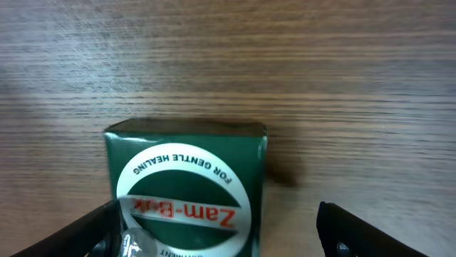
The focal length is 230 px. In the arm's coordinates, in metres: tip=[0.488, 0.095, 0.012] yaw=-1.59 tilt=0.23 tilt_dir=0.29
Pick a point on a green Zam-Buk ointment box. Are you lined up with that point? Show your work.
Green Zam-Buk ointment box: at (187, 163)
Where the gripper would land: (225, 212)
Gap right in the picture ≈ -0.013 m
Gap up in the picture ≈ 0.023 m
Picture right, in the arm's axes = (cos(yaw), sin(yaw)) = (cos(-1.59), sin(-1.59)) = (-0.019, -1.000)
Picture up, in the arm's axes = (-sin(yaw), cos(yaw)) = (1.000, -0.019)
Move = gap right · picture right + gap up · picture up = -0.013 · (-0.019, -1.000) + 0.023 · (1.000, -0.019) = (0.023, 0.013) m
Goal = tip + move = (0.488, 0.095) + (0.023, 0.013) = (0.511, 0.108) m
Length of the move = √(0.023² + 0.013²) = 0.026 m
Lined up (within 0.02 m)? 0.026 ≥ 0.02, so no
